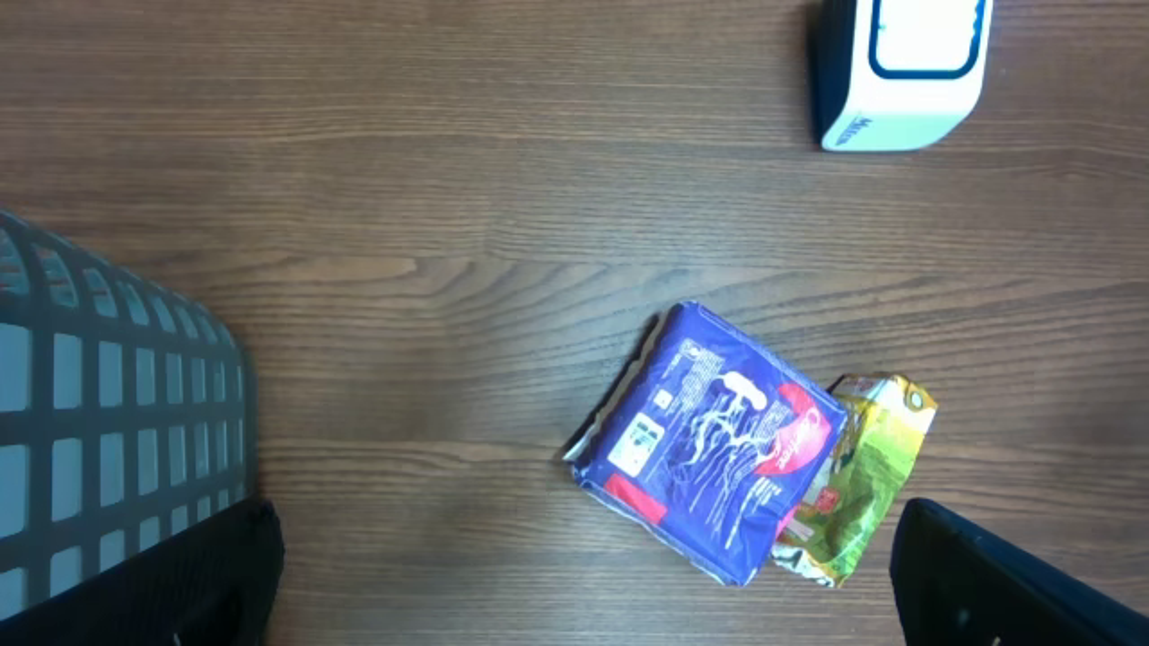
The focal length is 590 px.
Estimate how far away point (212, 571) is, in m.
0.08
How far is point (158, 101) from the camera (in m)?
0.40
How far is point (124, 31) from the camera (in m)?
0.41
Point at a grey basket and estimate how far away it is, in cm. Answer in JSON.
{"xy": [126, 374], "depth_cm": 23.1}
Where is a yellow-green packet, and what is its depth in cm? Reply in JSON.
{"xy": [864, 474], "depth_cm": 35.0}
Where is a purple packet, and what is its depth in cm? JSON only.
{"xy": [701, 451], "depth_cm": 33.7}
